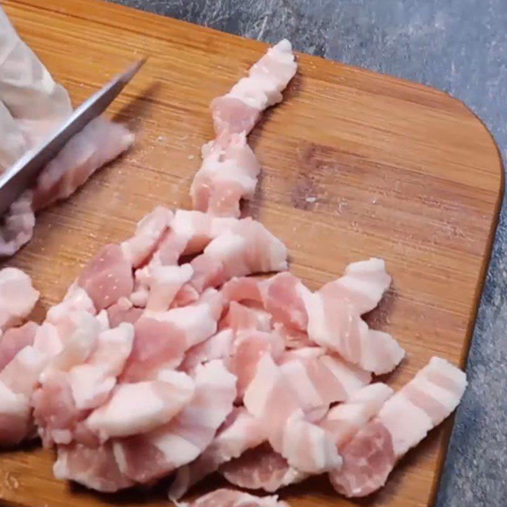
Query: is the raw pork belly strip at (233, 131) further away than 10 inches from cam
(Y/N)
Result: Y.
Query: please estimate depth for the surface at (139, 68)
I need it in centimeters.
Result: Depth: 52.2 centimeters.
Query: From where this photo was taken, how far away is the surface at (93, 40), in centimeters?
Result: About 52.8 centimeters from the camera.
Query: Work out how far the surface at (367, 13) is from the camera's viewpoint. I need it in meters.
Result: It's roughly 0.631 meters from the lens.
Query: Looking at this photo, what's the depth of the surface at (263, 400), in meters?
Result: 0.434 meters.
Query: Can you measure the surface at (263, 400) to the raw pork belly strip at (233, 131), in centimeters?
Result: About 11.9 centimeters apart.
